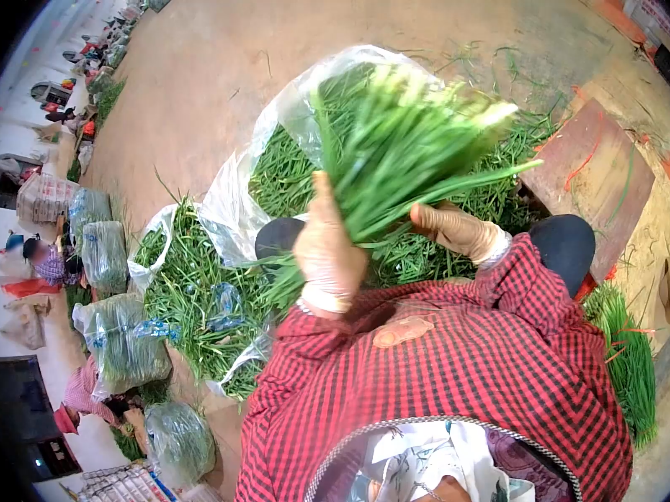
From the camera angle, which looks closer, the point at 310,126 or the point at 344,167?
the point at 344,167

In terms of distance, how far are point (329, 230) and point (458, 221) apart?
0.15 metres

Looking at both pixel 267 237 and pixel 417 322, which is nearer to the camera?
pixel 417 322

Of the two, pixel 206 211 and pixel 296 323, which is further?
pixel 206 211

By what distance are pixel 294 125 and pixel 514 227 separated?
2.122 ft

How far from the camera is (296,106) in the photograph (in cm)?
60.3

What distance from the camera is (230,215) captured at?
20.60 inches

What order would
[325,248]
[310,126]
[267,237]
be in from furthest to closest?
[310,126], [267,237], [325,248]

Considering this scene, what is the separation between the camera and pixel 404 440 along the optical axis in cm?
16.7

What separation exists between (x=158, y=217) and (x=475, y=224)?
74.9cm

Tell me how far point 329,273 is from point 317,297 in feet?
0.13

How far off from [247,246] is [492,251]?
0.56m

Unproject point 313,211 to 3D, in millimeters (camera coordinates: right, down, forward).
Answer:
(-26, -50, 317)

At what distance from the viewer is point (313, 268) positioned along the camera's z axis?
1.054ft

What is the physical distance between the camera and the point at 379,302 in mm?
448

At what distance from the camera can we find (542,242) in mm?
342

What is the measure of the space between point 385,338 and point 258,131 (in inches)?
20.94

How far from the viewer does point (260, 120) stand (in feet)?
1.81

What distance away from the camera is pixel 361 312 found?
0.44 metres

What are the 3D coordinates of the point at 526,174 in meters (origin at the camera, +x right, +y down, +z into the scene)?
(0.410, -0.169, 0.423)

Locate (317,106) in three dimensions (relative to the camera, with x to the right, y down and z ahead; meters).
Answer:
(-0.055, -0.403, 0.635)

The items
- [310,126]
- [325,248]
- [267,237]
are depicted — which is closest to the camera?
[325,248]

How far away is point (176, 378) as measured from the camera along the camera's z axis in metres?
1.26
